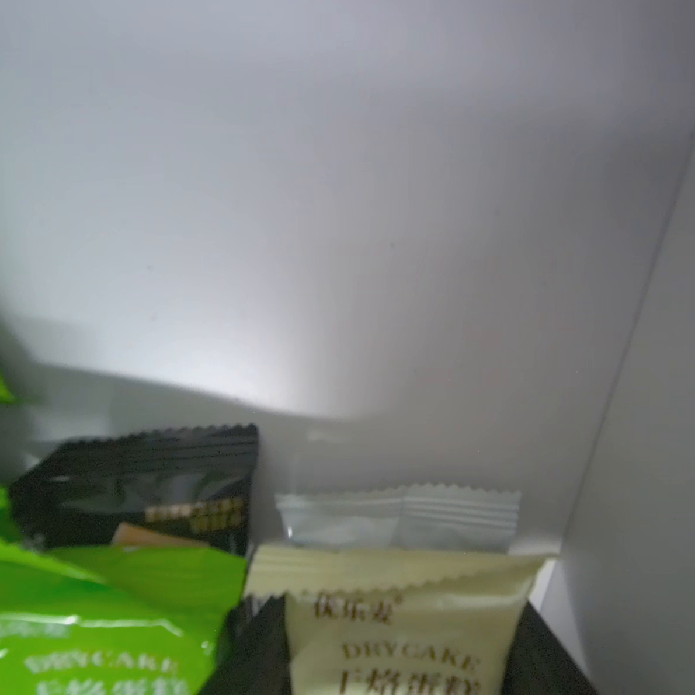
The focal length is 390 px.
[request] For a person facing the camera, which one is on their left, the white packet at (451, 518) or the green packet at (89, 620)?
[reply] The white packet.
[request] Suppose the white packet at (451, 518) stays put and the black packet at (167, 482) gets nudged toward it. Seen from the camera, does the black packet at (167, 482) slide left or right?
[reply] Right.
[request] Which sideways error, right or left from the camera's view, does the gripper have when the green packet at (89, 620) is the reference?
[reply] Right.
